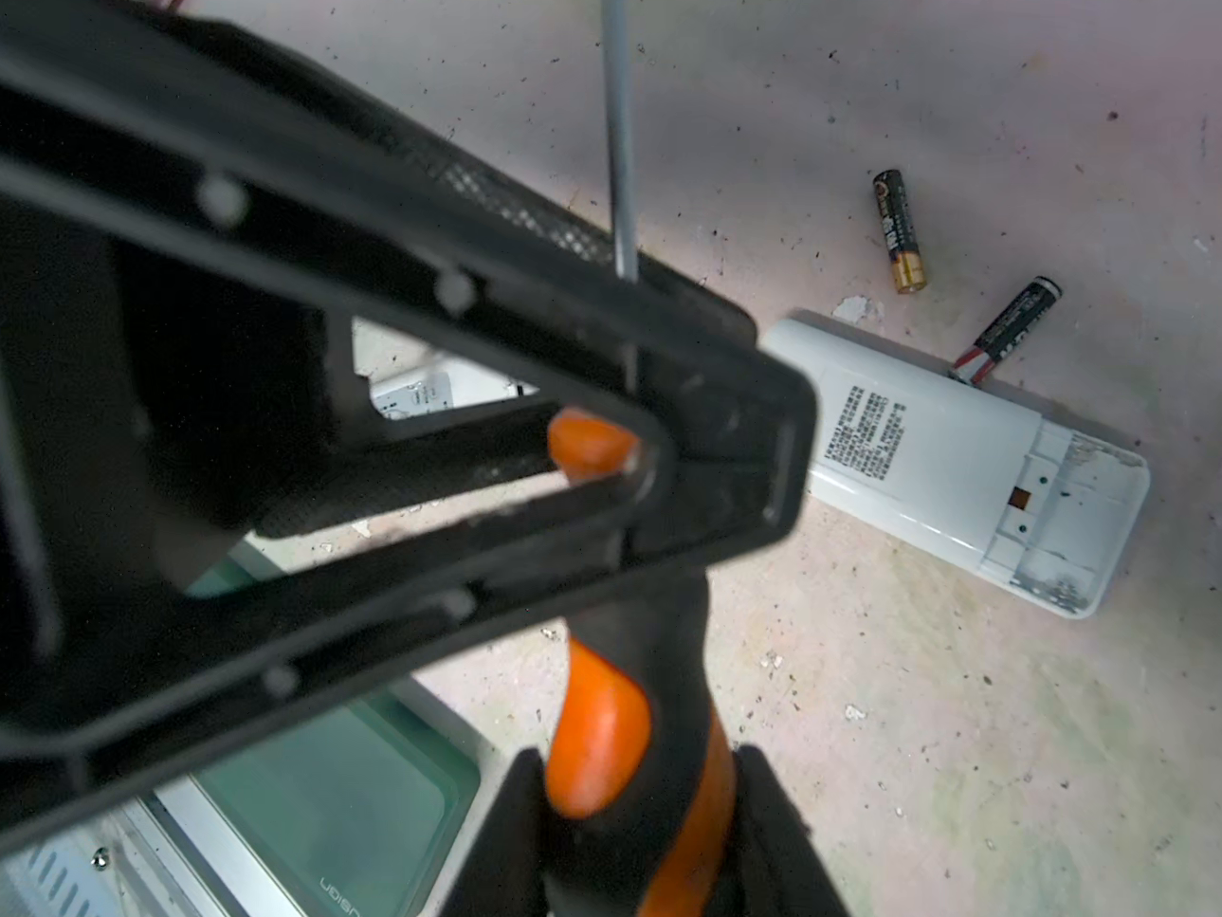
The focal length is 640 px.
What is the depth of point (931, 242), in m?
0.240
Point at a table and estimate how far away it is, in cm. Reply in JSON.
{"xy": [1181, 755], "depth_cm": 19.7}
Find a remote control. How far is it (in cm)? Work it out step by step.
Location: (958, 451)
Endpoints: (900, 538), (973, 385)
Apparent span = √((973 − 900)² + (538 − 385)²) = 170 px
Real span ≈ 5.4 cm
Distance from the camera = focal length × real span ÷ apparent span = 640 × 5.4 ÷ 170 = 20.3 cm
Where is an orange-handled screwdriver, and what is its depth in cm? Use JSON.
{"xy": [598, 745], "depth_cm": 6.9}
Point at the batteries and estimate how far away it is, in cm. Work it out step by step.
Location: (902, 229)
Endpoints: (884, 170), (913, 292)
Apparent span = √((913 − 884)² + (292 − 170)²) = 125 px
Real span ≈ 4.5 cm
Distance from the camera = focal length × real span ÷ apparent span = 640 × 4.5 ÷ 125 = 23.0 cm
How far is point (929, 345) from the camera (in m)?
0.235
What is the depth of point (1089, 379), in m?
0.218
